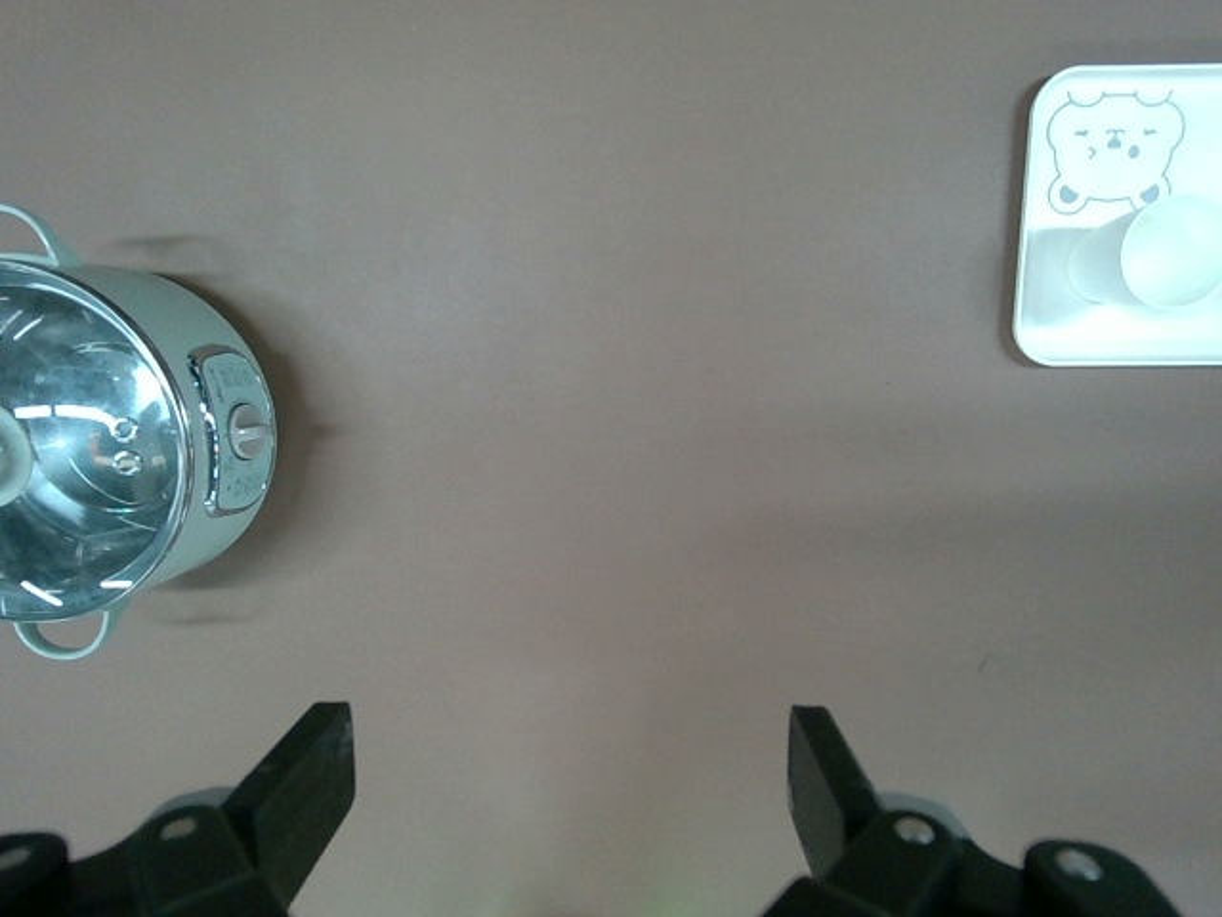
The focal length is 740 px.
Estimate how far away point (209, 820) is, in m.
0.107
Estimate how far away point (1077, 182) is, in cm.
56.4
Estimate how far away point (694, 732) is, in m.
0.650
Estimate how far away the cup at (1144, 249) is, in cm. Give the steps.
Actual size ≈ 6.4 cm
Opposite edges: (1144, 207), (1144, 304)
Size in pixels = 304 - 207 = 97 px
Distance = focal length * actual size / size in pixels = 740 * 6.4 / 97 = 48.8 cm
